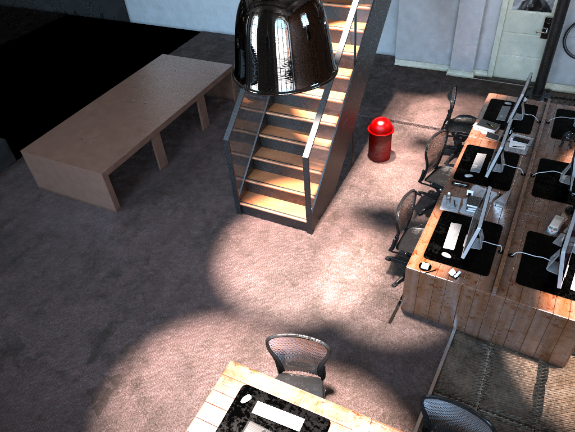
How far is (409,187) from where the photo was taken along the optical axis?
294 inches

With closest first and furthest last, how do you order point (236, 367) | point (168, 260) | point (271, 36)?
point (271, 36) → point (236, 367) → point (168, 260)

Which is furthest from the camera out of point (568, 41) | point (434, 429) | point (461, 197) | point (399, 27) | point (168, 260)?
point (399, 27)

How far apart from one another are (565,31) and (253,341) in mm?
7564

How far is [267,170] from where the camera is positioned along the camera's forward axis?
23.8 ft

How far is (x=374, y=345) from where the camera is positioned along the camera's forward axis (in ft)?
18.0

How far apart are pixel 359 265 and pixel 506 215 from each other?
185 cm

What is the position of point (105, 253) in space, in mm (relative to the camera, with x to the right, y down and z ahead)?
(-2512, 515, 6865)

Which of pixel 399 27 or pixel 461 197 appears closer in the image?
pixel 461 197

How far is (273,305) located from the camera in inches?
236

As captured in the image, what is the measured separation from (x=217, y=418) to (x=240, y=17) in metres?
3.42

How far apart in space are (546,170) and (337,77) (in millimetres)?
2912

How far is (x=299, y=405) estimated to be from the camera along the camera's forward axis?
4.25 metres

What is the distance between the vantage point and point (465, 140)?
7.74 meters

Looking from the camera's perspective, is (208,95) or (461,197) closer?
(461,197)

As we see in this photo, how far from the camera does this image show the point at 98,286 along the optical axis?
6.42m

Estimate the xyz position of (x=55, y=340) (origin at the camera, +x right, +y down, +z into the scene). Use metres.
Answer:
(-2.72, 1.46, 5.83)

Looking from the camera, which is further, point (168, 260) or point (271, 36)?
point (168, 260)

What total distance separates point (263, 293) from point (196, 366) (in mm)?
1208

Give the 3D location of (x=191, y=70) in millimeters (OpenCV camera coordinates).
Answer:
(-1791, -2715, 9315)

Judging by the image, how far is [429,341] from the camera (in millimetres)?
5461

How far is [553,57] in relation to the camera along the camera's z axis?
8.97 m

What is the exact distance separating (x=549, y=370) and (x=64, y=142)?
23.6 ft
